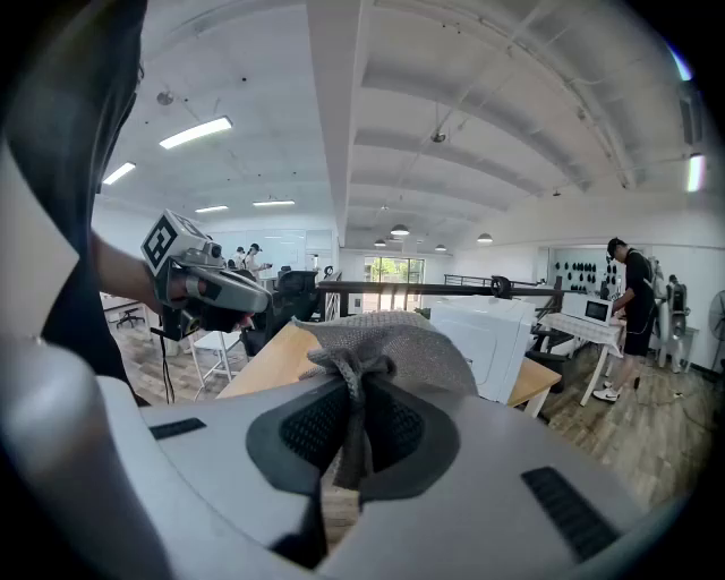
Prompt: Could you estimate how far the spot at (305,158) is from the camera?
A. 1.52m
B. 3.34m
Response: B

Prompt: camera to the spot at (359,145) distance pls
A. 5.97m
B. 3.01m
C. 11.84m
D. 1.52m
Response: B

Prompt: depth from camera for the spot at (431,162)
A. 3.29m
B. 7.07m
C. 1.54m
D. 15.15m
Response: A

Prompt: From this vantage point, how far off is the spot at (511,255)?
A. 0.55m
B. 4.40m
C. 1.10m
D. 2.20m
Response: B

